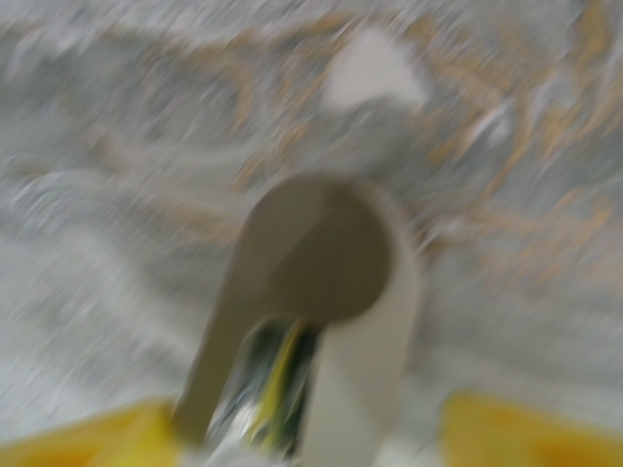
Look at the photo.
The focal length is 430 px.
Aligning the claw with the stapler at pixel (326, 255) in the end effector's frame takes 0.2 cm to the right and 4.2 cm up.
